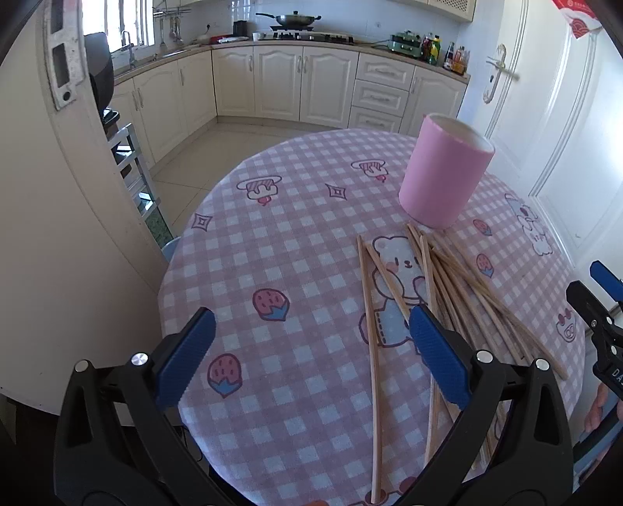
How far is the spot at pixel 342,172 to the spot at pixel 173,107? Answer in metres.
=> Somewhere around 1.686 metres.
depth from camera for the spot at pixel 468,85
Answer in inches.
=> It's about 47.3 inches away.
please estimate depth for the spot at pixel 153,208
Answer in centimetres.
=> It's 74.5 centimetres away.
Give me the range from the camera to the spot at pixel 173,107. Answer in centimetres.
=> Approximately 131.6 centimetres.
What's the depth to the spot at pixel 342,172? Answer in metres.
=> Maybe 0.302 metres.
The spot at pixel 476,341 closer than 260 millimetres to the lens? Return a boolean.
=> True
